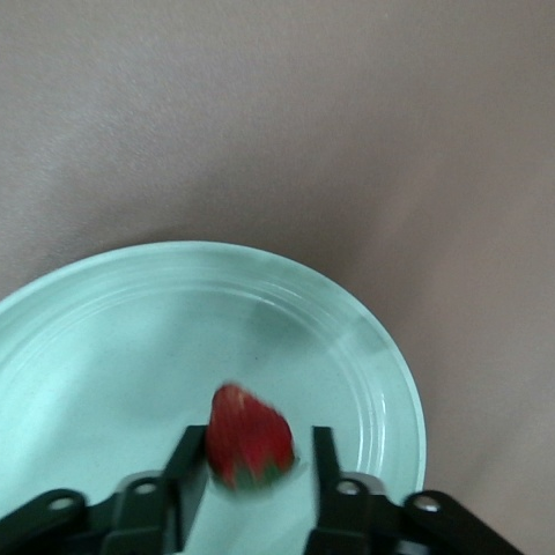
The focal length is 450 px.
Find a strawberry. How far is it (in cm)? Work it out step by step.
Location: (249, 437)
Edge pixels: (239, 385), (256, 483)
Size in pixels = √((256 − 239)² + (483 − 385)²) = 99 px
True size ≈ 3.1 cm
Distance from the camera = focal length × true size / size in pixels = 450 × 3.1 / 99 = 14.1 cm
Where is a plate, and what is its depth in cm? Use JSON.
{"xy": [52, 347], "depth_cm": 16.5}
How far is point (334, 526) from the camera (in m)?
0.095
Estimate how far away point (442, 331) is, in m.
0.216
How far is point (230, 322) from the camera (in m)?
0.183
